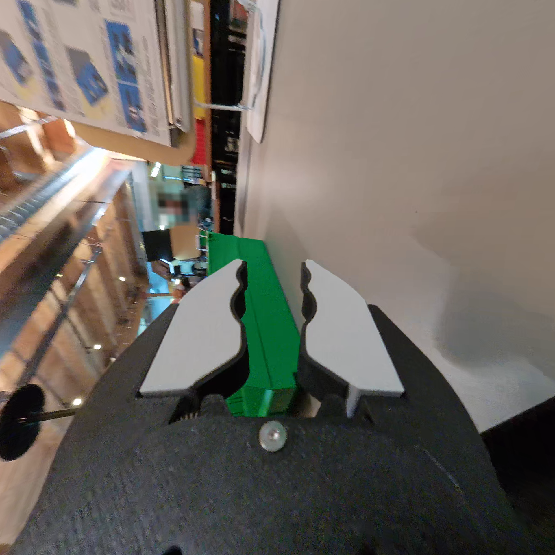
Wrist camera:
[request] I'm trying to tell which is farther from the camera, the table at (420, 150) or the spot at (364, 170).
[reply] The spot at (364, 170)
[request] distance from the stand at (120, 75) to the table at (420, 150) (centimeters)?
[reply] 45.0 centimeters
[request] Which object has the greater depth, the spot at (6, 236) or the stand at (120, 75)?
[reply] The spot at (6, 236)
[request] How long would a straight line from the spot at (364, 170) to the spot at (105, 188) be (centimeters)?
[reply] 570.0 centimeters
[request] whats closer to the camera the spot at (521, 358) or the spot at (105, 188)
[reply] The spot at (521, 358)
